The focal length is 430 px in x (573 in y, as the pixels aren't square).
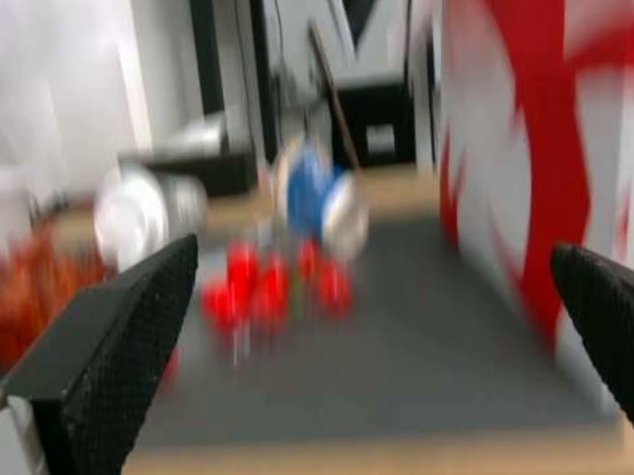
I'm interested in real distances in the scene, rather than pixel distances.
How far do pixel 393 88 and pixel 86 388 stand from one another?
107.09 inches

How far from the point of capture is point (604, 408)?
22.2cm

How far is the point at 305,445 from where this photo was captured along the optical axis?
23.9 centimetres

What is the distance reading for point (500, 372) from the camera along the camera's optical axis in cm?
26.2

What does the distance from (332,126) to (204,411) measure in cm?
260.1

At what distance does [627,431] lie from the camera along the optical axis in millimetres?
209

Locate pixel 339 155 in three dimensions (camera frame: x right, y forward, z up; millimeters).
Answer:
(151, 2824, 408)

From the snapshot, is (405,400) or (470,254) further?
(470,254)

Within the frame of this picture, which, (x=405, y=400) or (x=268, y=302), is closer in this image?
(x=405, y=400)

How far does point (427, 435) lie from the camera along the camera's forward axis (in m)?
0.229

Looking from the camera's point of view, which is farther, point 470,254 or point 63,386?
point 470,254

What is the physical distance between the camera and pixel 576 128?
0.735ft

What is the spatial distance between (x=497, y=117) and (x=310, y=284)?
0.189m

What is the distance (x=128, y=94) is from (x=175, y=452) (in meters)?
0.700

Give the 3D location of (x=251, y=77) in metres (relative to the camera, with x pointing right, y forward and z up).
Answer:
(-0.220, 1.442, 0.404)

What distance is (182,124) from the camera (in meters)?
0.980

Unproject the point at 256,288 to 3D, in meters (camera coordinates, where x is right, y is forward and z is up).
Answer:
(-0.052, 0.371, -0.033)

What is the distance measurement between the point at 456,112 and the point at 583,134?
0.544 feet

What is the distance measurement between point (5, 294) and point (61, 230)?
426 mm

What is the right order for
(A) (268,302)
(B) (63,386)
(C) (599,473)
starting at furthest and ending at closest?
(A) (268,302), (C) (599,473), (B) (63,386)

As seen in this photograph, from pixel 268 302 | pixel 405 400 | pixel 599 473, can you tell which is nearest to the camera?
pixel 599 473

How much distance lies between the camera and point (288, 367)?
0.304 m

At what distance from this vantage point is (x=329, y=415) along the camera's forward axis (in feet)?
0.842
